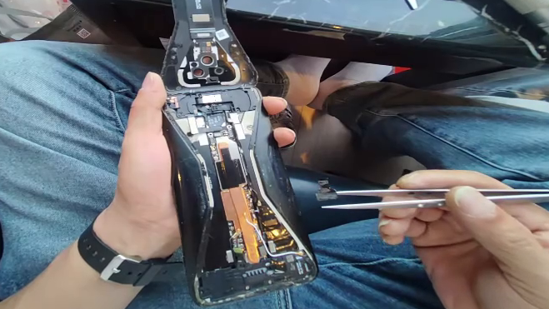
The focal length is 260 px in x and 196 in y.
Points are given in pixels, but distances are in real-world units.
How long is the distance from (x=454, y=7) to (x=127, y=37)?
33.7cm

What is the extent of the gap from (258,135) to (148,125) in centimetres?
7.5

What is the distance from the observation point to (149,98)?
0.500 ft

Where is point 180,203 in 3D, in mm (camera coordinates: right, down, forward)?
(-58, 39, 167)

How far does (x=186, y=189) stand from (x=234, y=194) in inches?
1.20

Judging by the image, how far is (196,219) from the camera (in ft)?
0.550

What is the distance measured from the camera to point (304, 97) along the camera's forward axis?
1.599 feet

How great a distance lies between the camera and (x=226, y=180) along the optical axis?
176 mm

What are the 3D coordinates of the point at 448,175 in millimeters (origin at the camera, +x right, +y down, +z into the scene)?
(98, 12, 182)

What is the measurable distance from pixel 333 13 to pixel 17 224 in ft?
1.190

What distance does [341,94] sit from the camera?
454 millimetres

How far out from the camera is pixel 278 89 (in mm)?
436

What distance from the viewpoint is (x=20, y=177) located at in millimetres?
196

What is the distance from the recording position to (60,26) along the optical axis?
0.468 m

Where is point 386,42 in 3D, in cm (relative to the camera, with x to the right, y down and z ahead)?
(10.3, -13.5, 23.4)

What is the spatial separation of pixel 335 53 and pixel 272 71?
123 mm

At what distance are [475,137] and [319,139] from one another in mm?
569

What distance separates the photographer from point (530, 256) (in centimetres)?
16.2
